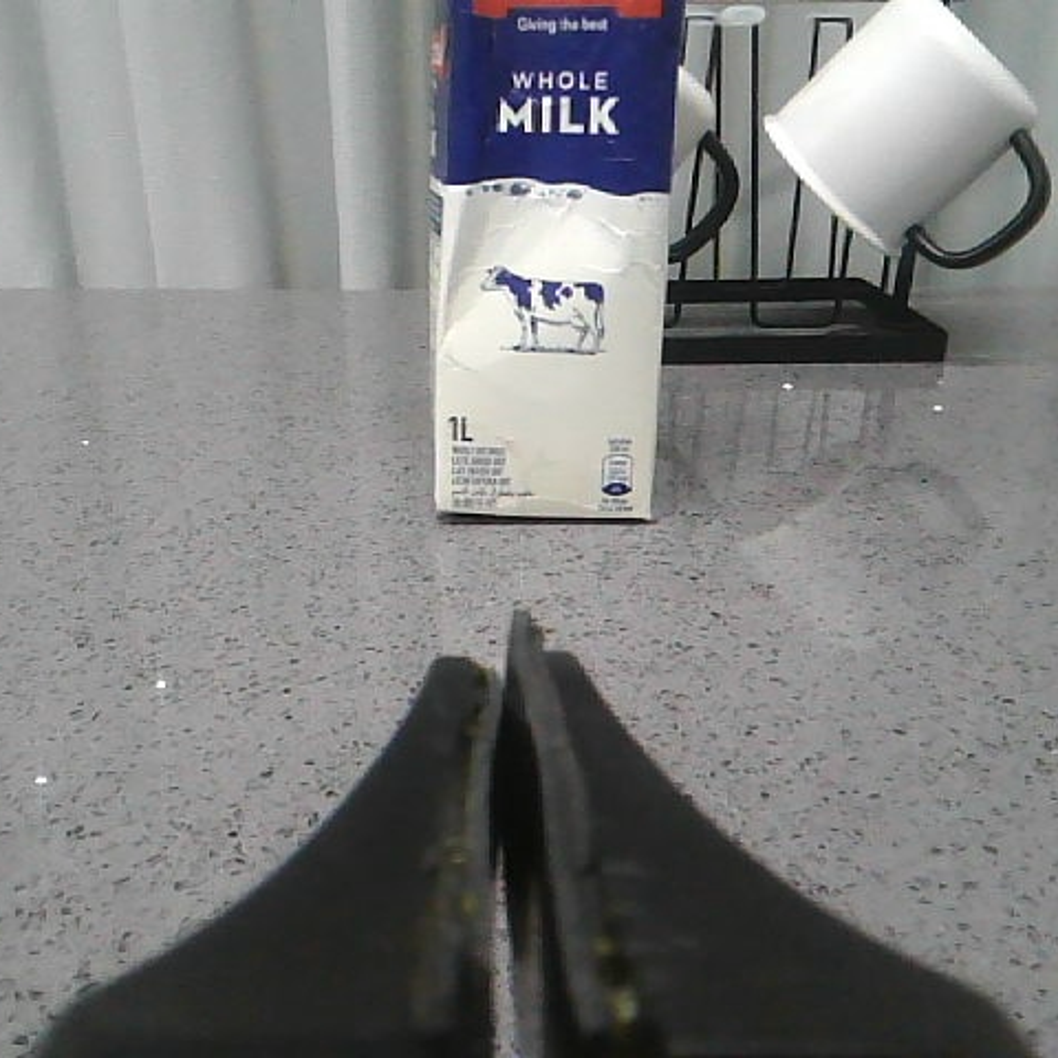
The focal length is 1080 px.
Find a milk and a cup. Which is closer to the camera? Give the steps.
Milk: at (552, 93), depth ~ 31.6 cm
Cup: at (915, 109), depth ~ 46.9 cm
Depths: 31.6 < 46.9
Closer: milk
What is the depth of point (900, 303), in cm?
59.6
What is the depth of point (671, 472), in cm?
41.3
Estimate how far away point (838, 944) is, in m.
0.07
